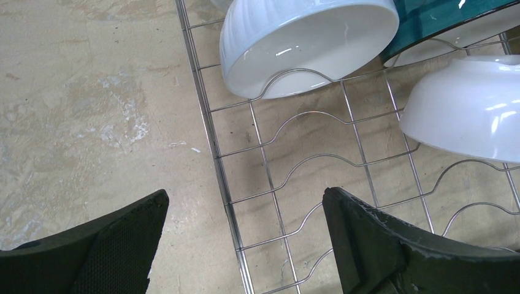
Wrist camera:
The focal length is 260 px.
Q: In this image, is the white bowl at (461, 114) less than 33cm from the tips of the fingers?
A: yep
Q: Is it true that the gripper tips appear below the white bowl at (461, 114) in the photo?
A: Yep.
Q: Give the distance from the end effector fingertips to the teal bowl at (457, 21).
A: 16.5cm.
